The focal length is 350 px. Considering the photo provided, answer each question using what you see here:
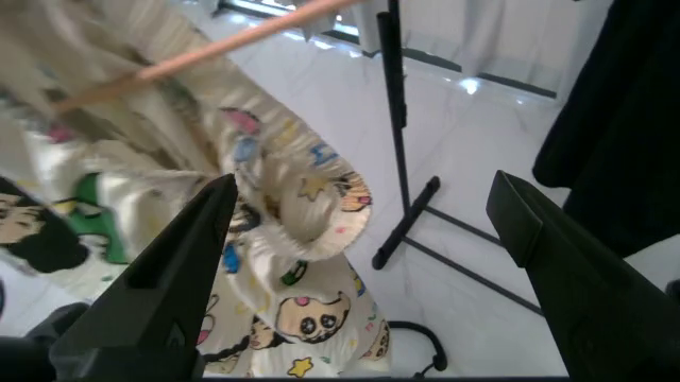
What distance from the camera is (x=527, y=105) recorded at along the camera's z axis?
4.514 ft

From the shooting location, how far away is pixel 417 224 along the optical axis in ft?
3.91

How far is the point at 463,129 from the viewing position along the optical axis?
4.538 feet

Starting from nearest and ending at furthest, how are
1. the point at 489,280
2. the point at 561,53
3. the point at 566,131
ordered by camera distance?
1. the point at 566,131
2. the point at 489,280
3. the point at 561,53

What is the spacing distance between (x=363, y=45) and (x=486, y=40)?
596mm

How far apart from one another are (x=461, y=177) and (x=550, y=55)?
0.59 metres

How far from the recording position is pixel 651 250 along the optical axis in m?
0.97

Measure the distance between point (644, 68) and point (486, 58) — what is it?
44.97 inches

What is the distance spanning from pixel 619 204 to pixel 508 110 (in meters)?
0.98

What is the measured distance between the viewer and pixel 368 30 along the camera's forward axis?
165.9 cm

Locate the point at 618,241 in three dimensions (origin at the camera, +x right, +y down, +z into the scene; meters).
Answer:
(0.467, 0.085, 0.558)

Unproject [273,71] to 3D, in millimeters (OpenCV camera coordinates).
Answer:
(-348, -655, 1895)

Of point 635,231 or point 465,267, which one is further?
point 465,267

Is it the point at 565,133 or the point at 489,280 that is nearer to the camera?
the point at 565,133

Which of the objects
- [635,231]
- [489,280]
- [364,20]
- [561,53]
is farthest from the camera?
[364,20]

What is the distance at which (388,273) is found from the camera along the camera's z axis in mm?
1117

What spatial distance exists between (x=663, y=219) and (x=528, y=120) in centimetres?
98.3

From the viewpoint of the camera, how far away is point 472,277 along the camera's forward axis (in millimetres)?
1045

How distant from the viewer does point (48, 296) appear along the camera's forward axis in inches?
51.74

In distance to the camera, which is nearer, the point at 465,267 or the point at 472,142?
the point at 465,267

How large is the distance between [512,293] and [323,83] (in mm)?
1276

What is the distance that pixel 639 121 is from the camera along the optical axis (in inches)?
16.82

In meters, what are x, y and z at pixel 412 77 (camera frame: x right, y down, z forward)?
(0.361, -0.532, 1.623)
